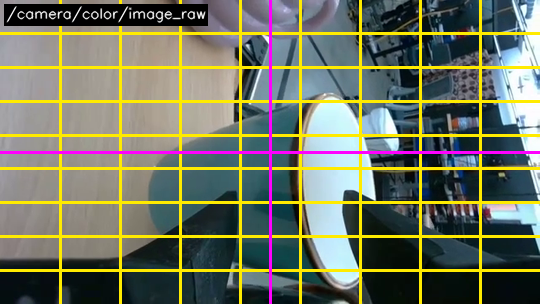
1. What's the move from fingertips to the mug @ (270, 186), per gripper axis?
left: 1.0 centimetres / up: 0.5 centimetres / forward: 0.3 centimetres
